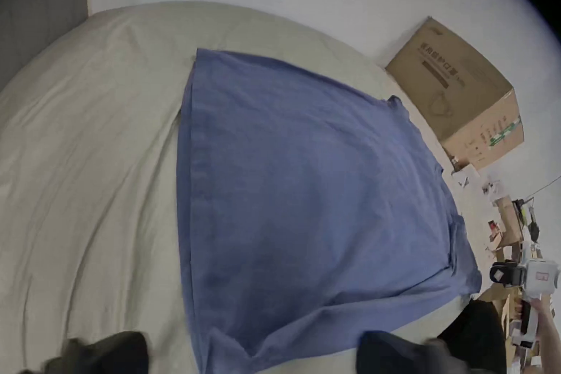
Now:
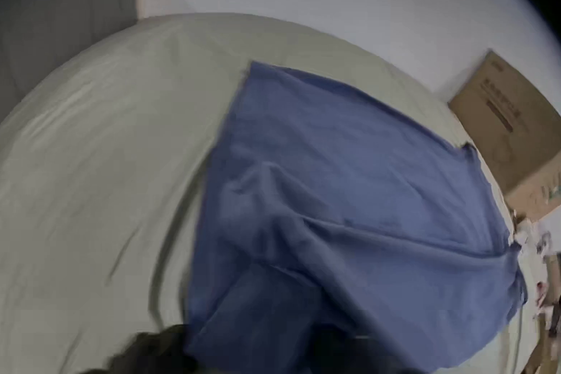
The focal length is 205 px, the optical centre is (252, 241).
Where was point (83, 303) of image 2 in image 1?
[105, 196]
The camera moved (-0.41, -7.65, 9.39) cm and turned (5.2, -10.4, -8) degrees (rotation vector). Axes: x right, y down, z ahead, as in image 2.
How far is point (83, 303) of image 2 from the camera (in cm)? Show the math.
Same point in image 1: (105, 196)
Lens distortion: too large to triangulate
Estimated depth: about 8.5 cm
